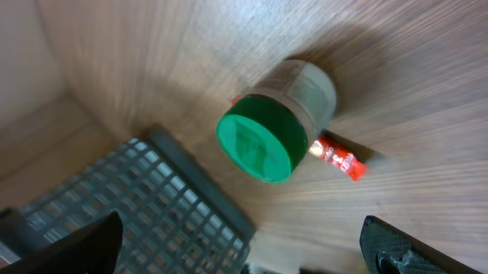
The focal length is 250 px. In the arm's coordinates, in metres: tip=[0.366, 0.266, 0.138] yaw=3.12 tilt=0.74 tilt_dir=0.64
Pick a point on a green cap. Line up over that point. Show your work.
Green cap: pixel (261, 135)
Going straight down, the gripper lands at: (365, 57)
Gap right in the image ≈ -0.030 m
Gap up in the image ≈ -0.026 m
Image right, in the arm's axes = (cos(yaw), sin(yaw)) = (cos(3.12), sin(3.12)) = (-1.000, 0.022)
Image up, in the arm's axes = (-sin(yaw), cos(yaw)) = (-0.022, -1.000)
Move = gap right × image right + gap up × image up = -0.030 × (-1.000, 0.022) + (-0.026) × (-0.022, -1.000) = (0.031, 0.025) m
New position = tip + move = (0.366, 0.266) + (0.031, 0.025) = (0.397, 0.291) m
Length of the move = √(0.031² + 0.025²) = 0.040 m
Lined up before moving (within 0.02 m)? 0.040 ≥ 0.02, so no
